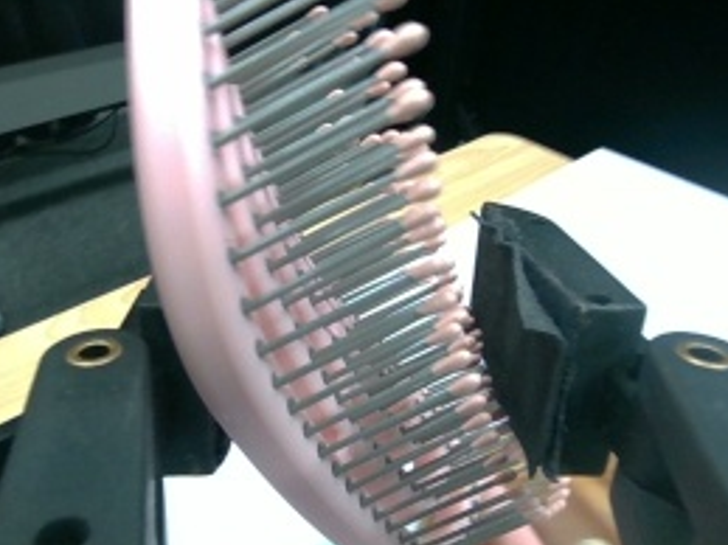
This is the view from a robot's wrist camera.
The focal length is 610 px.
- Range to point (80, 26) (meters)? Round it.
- 1.59m
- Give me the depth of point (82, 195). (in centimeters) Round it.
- 167cm
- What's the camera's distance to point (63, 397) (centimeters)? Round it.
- 6cm
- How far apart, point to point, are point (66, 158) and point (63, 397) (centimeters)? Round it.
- 201cm
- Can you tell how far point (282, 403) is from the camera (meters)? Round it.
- 0.08m
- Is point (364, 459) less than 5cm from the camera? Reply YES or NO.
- NO
